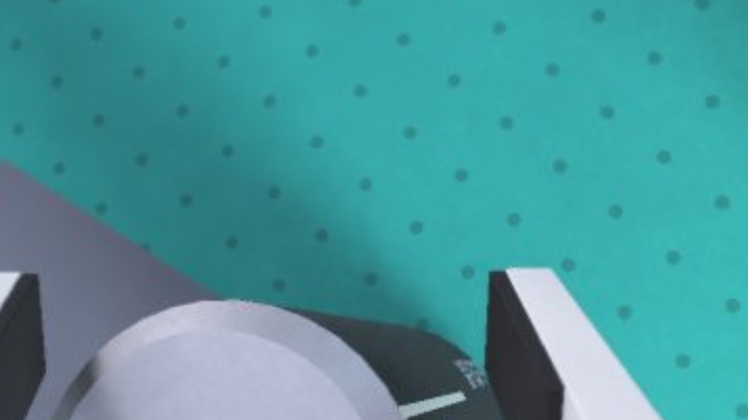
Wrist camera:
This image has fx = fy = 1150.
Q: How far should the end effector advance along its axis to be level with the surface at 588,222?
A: 10.9 cm.
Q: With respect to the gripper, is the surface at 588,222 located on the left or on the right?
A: Right.
